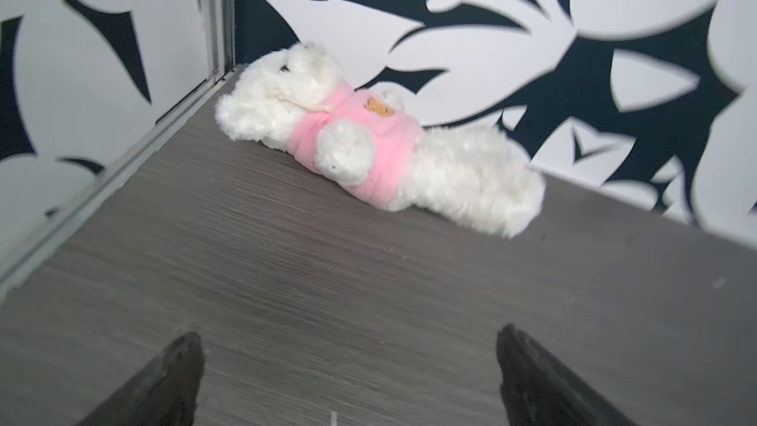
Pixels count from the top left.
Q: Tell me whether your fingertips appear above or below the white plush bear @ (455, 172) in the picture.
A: below
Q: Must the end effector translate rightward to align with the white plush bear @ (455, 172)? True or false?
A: true
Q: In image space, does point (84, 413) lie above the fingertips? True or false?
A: false
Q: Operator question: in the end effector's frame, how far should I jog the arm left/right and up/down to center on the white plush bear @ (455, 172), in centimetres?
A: 9.2 right / 3.2 down
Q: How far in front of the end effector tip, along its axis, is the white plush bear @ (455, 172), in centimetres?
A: 17.6
